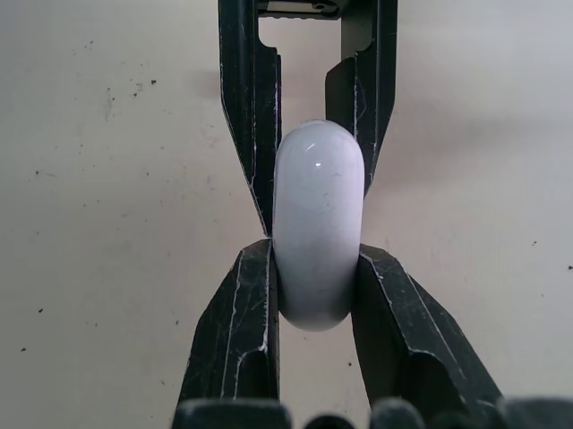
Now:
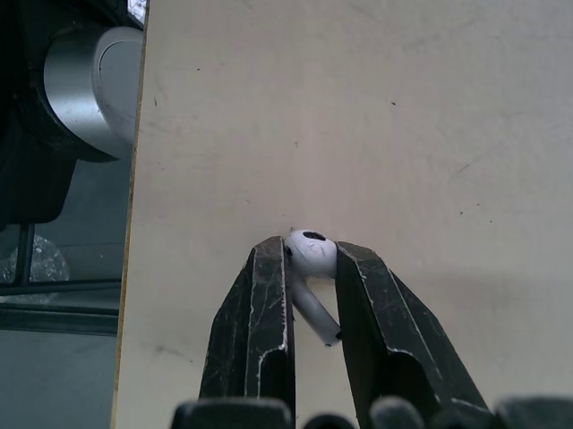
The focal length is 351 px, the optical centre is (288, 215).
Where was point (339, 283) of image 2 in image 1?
on the gripper
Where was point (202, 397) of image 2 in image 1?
on the gripper
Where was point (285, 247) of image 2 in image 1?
on the gripper
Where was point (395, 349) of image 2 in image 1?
on the gripper
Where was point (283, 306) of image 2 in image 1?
on the gripper
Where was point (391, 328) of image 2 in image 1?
on the gripper
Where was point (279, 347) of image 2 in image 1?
on the gripper
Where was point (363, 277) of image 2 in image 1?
on the gripper
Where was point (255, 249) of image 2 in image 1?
on the gripper
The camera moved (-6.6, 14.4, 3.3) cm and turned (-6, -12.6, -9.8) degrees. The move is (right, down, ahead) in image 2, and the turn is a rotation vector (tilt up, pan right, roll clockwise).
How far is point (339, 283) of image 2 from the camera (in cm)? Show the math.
Match in image 1: it moves with the camera, so can't triangulate
Estimated depth ≈ 9.4 cm
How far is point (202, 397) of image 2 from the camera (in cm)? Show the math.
Match in image 1: it moves with the camera, so can't triangulate
Estimated depth ≈ 5.5 cm
